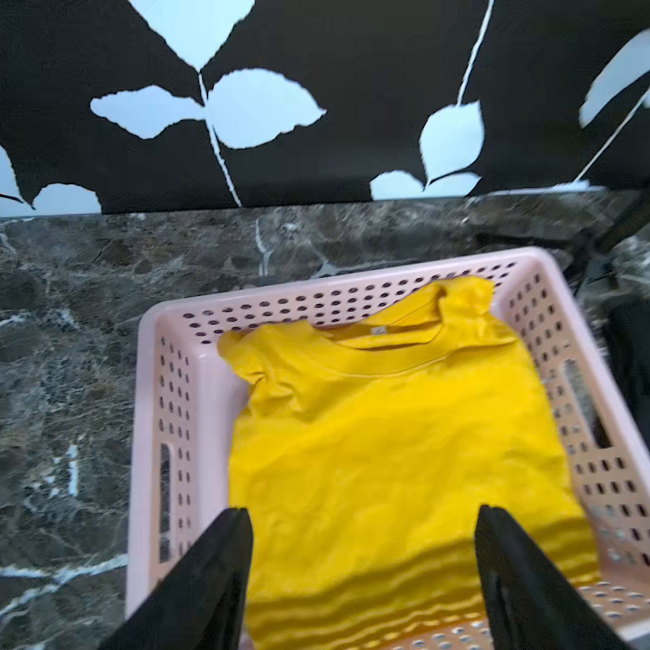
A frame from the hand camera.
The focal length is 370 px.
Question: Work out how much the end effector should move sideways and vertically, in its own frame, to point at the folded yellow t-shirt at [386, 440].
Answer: Move the gripper 2.0cm right and 14.0cm down.

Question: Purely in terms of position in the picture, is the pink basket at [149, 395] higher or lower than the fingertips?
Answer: The pink basket at [149, 395] is higher in the picture.

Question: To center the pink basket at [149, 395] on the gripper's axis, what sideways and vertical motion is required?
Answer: Go 14.4cm left and 6.6cm down.

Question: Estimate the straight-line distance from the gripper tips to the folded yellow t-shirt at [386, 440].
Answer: 22.1cm in a straight line.

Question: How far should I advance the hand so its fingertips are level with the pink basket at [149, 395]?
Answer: 13.4cm along the approach axis.

